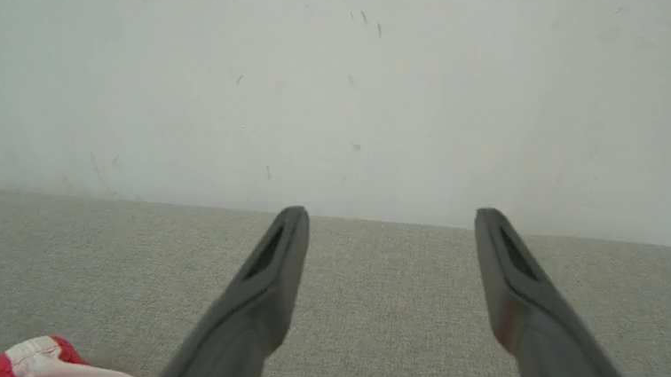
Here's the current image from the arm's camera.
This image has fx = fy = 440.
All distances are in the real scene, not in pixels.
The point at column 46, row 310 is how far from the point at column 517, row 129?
0.497 m
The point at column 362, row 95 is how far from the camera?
0.547 m
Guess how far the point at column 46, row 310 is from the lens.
0.342 m
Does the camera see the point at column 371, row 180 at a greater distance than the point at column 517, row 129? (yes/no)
yes
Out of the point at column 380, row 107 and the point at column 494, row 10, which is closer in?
the point at column 494, row 10
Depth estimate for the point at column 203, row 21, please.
0.543 m
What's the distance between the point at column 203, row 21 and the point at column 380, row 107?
0.238 m
